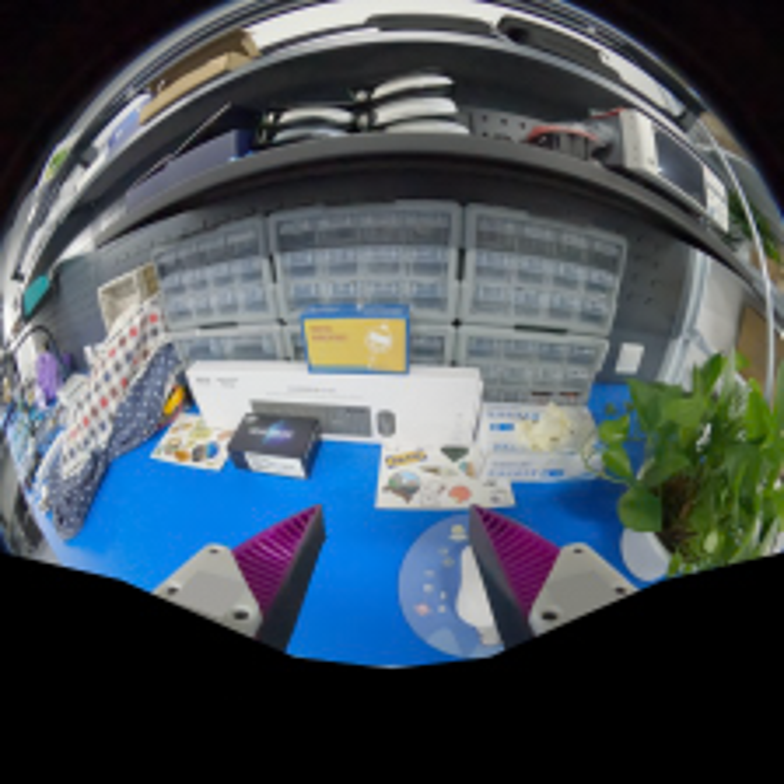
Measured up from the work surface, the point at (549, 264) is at 30.5 centimeters.
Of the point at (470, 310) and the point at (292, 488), the point at (470, 310) is higher.
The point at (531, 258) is 31.0 centimeters above the work surface.
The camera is 38.2 centimeters above the work surface.
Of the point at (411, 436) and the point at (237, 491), the point at (237, 491) is lower.
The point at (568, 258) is 32.0 centimeters above the work surface.
